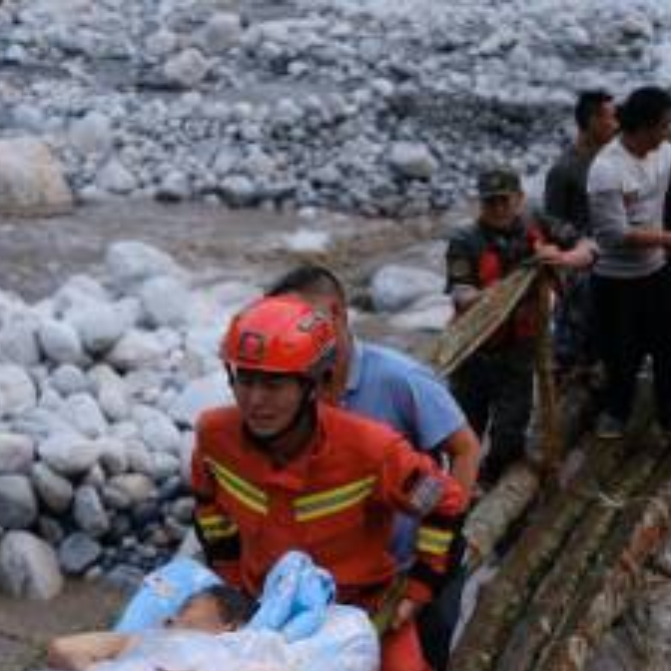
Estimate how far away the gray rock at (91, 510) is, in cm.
699.6
